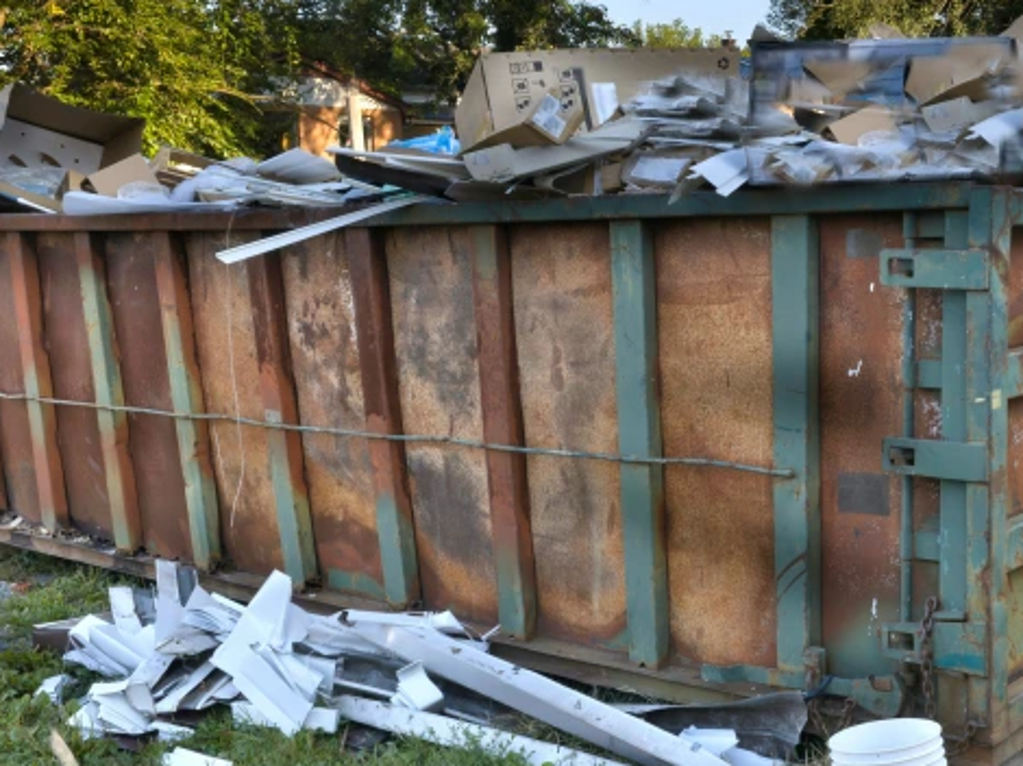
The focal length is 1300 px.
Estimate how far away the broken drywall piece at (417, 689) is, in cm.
385.0
